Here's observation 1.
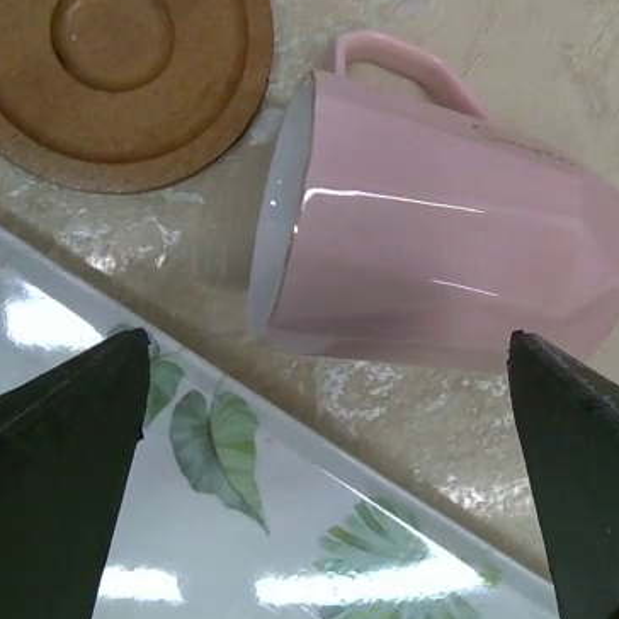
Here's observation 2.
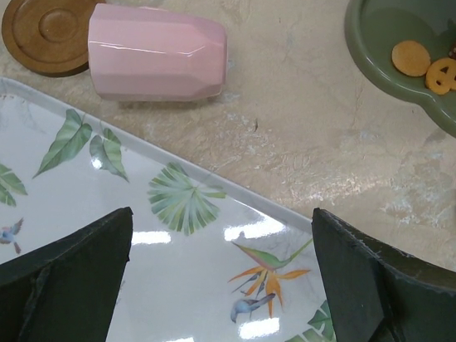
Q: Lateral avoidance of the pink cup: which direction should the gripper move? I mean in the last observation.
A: Right
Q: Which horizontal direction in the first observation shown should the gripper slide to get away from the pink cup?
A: Left
